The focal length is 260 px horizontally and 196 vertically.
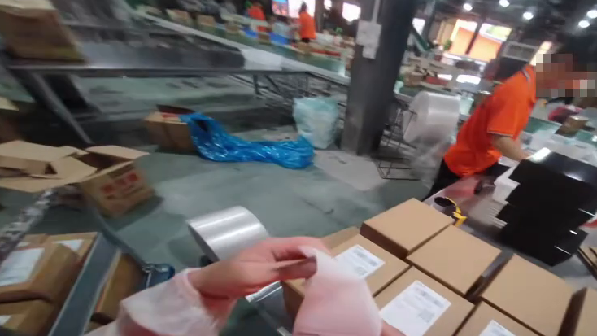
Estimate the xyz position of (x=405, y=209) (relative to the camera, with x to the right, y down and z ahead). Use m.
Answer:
(0.256, 0.126, 0.581)

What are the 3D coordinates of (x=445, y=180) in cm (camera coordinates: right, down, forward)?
(86.4, 8.0, 141.5)

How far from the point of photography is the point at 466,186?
112.0 cm

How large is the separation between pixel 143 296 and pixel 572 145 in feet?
6.894

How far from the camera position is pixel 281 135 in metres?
3.849

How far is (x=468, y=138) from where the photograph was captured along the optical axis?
116.2 cm

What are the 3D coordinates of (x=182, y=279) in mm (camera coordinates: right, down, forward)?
(-102, 132, 240)

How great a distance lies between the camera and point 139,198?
212.0cm

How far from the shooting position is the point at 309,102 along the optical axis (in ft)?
9.958

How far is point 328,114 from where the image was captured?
2.958m

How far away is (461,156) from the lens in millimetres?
1196

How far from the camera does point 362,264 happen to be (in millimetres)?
427

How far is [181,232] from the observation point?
5.382ft

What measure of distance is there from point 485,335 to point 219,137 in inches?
116.10

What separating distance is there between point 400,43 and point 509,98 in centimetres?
150.8

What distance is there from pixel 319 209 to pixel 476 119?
1.313 m

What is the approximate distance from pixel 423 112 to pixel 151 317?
6.640 ft
